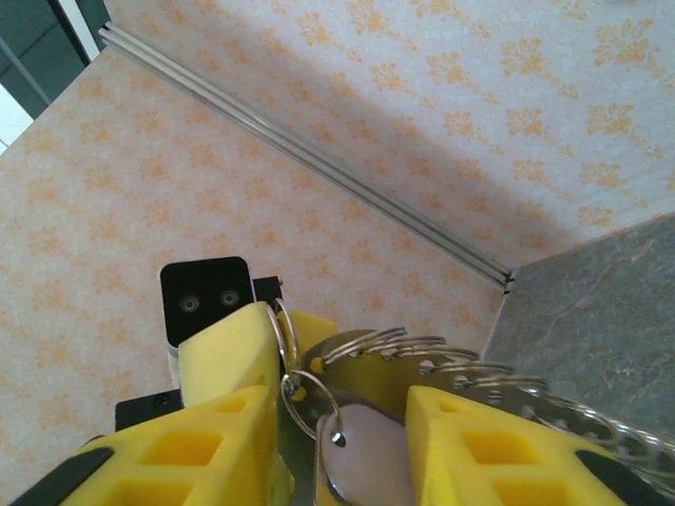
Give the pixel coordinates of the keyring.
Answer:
[452, 354]

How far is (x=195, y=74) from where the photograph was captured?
2.663 ft

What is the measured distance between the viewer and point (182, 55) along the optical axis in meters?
0.777

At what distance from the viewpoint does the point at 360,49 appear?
22.14 inches

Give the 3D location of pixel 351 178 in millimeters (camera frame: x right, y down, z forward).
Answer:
(20, -145, 846)

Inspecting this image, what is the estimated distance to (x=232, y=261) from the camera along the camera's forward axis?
20.3cm

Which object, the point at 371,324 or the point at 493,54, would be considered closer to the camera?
the point at 493,54

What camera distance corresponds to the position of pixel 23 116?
7.025 ft

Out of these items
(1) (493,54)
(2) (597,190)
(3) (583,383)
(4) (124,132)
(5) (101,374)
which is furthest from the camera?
(4) (124,132)

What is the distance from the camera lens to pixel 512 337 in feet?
2.299

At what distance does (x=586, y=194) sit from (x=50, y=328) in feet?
2.833

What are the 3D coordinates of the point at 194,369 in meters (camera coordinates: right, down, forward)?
(-0.040, 0.033, 0.113)

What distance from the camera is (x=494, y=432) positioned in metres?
0.070

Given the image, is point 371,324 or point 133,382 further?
point 371,324

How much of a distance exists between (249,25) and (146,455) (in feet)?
2.248

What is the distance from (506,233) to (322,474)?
0.751 m

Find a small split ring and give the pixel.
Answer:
(306, 403)

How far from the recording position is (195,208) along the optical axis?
78.0cm

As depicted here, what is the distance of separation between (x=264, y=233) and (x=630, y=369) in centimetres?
60.7
